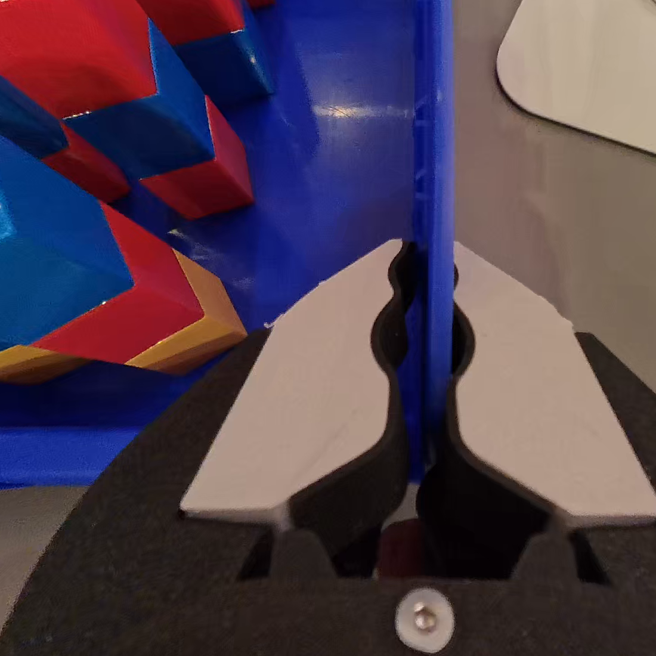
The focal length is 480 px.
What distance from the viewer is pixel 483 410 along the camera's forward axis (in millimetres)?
75

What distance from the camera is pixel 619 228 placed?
0.184 metres

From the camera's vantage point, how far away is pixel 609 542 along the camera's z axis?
0.186ft

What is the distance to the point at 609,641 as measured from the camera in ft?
0.150

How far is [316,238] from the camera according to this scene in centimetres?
20.6

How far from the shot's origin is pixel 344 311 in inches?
3.91

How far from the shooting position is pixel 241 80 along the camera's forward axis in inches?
8.44

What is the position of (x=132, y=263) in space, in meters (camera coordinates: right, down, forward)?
(-0.049, -0.018, 0.138)

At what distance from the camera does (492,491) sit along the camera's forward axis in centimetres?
6.6

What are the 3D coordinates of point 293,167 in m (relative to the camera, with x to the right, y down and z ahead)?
(-0.013, -0.072, 0.214)

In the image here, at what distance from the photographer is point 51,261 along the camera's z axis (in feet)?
0.375

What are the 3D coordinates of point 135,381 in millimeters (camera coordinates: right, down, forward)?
(-70, 19, 204)
